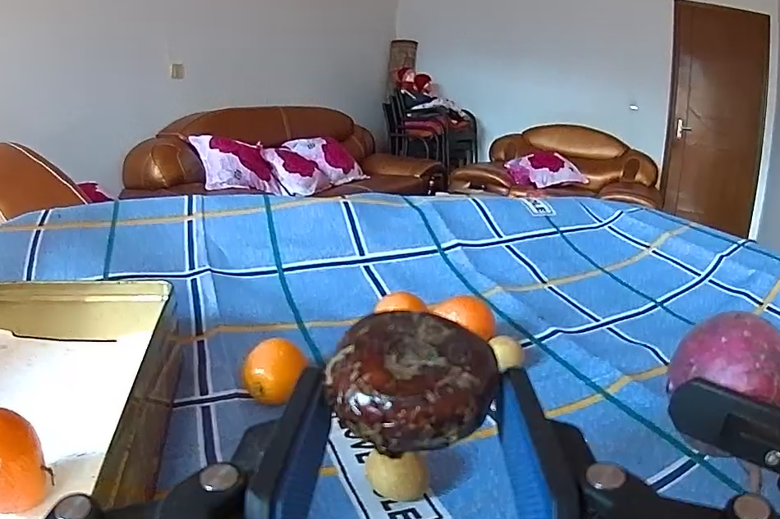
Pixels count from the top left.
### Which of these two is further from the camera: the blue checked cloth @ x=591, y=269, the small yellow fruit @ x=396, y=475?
blue checked cloth

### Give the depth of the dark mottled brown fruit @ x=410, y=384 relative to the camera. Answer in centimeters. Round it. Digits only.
10

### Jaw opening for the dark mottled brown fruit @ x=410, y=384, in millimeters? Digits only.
37

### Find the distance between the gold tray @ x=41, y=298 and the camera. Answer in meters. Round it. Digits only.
0.28

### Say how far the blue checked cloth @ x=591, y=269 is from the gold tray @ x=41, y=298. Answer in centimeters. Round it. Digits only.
50

